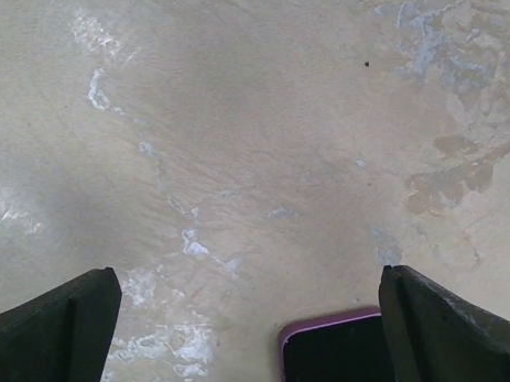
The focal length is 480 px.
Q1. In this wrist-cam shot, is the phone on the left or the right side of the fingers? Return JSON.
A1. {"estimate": "right"}

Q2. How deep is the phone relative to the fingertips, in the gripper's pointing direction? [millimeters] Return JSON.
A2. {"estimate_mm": 29}

